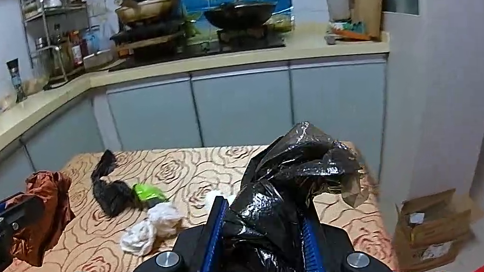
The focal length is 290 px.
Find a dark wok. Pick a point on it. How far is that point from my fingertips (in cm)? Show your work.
Where the fingertips would meet: at (265, 214), depth ≈ 12.9 cm
Dark wok: at (242, 15), depth ≈ 110.6 cm
Ahead = object depth - fingertip depth = 110.6 - 12.9 = 97.7 cm
Right of the fingertips ≈ -8.2 cm
Down from the fingertips ≈ -51.0 cm
Distance = √(ahead² + right² + down²) = √(97.7² + (-8.2)² + (-51.0)²) = 110.5 cm
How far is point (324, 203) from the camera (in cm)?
40.3
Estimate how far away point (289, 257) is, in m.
0.09
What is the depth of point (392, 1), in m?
0.92
